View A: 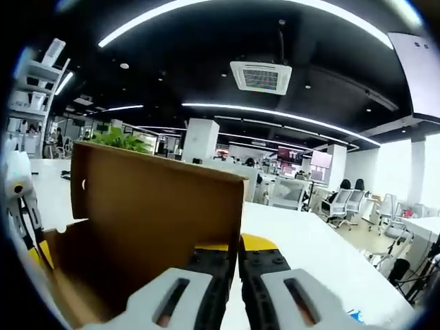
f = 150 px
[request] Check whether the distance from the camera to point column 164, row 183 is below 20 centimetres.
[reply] Yes.
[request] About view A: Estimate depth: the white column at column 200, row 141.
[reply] I'd estimate 567 centimetres.
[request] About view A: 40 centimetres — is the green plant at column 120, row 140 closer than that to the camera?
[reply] No.
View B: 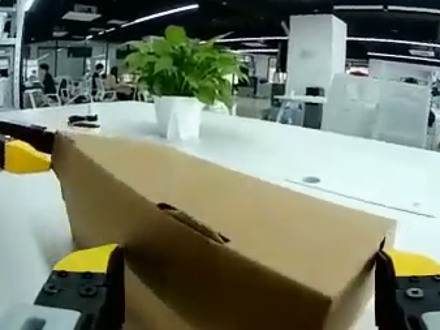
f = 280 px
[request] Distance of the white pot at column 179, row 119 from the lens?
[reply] It's roughly 79 centimetres from the lens.
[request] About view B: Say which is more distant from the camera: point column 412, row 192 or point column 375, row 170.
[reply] It would be point column 375, row 170.
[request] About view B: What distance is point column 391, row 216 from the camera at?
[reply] 36 centimetres from the camera.
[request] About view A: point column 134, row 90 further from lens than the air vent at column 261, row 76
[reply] Yes.
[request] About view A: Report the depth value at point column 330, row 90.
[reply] I'd say 205 centimetres.
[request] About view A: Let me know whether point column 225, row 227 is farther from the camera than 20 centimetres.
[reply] No.
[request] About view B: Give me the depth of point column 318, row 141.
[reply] It's 88 centimetres away.
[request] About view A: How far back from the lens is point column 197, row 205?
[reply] About 12 centimetres.
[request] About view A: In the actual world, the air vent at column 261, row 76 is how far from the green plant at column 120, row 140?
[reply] roughly 233 centimetres
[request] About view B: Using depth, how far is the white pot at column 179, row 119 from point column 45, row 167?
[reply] I'd say 60 centimetres.
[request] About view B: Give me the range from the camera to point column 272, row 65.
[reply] Approximately 546 centimetres.
